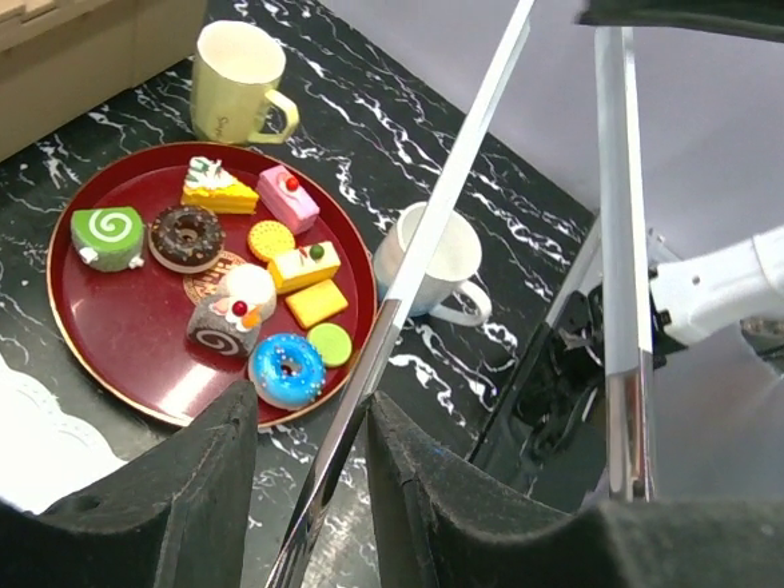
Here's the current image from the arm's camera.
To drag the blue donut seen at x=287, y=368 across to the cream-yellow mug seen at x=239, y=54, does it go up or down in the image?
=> Up.
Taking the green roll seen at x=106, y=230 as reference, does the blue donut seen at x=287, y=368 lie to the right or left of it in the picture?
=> Right.
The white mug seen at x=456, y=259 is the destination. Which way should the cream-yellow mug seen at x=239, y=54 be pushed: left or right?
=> Right.
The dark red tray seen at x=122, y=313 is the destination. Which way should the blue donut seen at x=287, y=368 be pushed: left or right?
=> Left.
